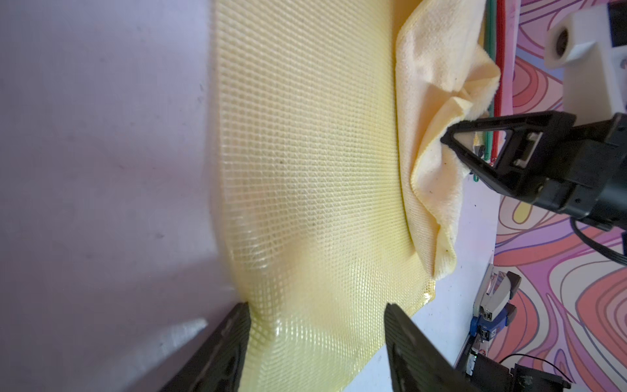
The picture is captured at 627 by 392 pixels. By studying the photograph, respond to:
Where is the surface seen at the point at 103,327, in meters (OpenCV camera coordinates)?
(-0.062, 0.037, 0.065)

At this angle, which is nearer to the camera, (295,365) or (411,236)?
(295,365)

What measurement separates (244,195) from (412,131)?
132 millimetres

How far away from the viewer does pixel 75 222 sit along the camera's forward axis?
0.190ft

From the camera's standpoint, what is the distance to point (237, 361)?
0.083 meters

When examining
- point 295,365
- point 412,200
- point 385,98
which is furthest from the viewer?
point 412,200

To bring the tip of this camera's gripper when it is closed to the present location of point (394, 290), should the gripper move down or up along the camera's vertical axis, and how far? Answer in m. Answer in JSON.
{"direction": "down", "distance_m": 0.026}

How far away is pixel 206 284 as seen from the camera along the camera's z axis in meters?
0.084

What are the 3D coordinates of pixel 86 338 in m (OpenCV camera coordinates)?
(-0.065, 0.039, 0.062)

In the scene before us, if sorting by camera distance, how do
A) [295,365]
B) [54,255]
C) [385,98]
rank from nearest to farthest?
[54,255], [295,365], [385,98]

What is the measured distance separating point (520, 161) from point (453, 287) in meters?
0.225

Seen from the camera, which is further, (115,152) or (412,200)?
(412,200)

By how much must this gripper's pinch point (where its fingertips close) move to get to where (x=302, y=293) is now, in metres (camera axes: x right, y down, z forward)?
(-0.006, -0.001, 0.021)

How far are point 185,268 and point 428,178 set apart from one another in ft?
0.595

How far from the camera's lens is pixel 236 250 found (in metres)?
0.090

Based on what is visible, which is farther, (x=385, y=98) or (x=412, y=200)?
(x=412, y=200)

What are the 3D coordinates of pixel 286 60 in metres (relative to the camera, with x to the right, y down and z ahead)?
(-0.011, -0.050, 0.089)

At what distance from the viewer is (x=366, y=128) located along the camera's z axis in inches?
5.09

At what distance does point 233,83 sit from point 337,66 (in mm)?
54

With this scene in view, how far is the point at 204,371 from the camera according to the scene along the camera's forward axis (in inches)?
2.40

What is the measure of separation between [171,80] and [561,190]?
9.66 inches

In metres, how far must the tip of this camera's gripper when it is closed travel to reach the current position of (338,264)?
0.040

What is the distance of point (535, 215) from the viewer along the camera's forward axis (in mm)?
557

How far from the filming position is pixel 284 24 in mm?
87

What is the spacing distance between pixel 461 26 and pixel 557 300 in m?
0.747

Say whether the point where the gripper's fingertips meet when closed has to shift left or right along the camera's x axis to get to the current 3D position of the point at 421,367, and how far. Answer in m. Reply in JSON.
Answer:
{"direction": "right", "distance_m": 0.032}

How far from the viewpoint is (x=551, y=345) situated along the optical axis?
57.2 cm
